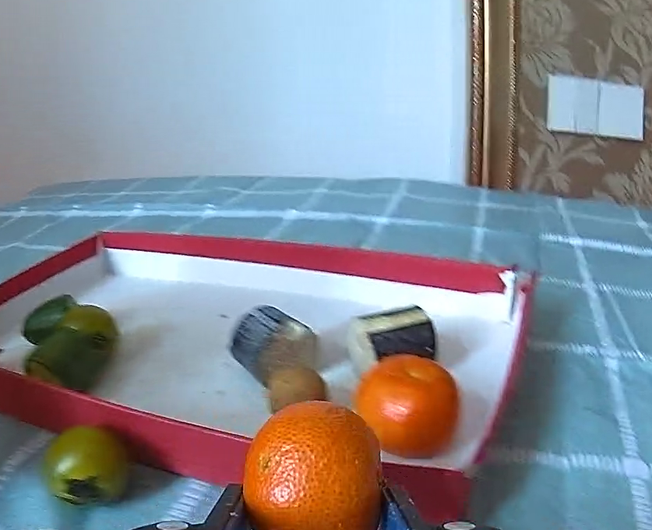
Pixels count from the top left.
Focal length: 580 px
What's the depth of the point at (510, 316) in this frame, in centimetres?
33.8 centimetres.
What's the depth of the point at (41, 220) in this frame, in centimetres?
63.4 centimetres.
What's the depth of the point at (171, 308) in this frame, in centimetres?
37.5 centimetres.
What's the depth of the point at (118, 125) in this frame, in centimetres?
96.1 centimetres.
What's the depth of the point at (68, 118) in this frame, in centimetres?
95.3 centimetres.
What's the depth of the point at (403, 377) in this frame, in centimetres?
22.9 centimetres.
